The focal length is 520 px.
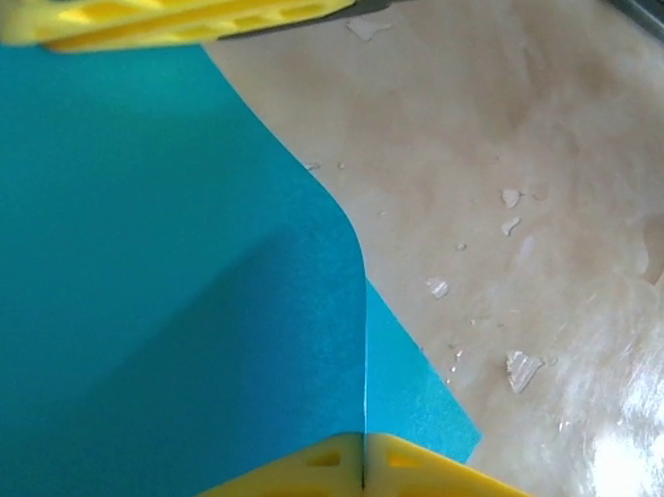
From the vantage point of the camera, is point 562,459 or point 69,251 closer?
point 69,251

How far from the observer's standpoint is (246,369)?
117 mm

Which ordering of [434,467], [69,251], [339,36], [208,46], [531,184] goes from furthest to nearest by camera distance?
[531,184] > [339,36] > [208,46] > [69,251] > [434,467]

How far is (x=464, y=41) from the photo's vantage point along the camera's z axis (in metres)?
0.176

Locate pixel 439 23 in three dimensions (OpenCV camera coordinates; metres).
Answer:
(0.035, -0.074, 0.171)

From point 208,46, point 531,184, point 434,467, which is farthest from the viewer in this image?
point 531,184

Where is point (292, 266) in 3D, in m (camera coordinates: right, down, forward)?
(-0.009, 0.004, 0.128)

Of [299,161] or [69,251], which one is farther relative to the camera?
[299,161]

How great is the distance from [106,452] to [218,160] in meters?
0.066

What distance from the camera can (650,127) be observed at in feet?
0.771

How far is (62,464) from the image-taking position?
0.316ft

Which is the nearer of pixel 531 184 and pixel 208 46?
pixel 208 46

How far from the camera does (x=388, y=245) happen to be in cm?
14.5

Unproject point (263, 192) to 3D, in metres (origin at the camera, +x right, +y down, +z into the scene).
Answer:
(-0.016, -0.013, 0.127)

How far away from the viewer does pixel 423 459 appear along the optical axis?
0.078 m

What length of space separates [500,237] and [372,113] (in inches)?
2.34

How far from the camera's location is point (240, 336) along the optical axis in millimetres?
118

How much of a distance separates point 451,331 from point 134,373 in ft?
0.290

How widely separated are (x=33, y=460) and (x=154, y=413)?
2.2cm

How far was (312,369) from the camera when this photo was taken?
12.6 cm

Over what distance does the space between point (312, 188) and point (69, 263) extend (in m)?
0.059

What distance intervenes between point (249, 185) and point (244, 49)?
0.115 ft

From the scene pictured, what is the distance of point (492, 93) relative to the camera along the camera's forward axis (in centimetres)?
17.9
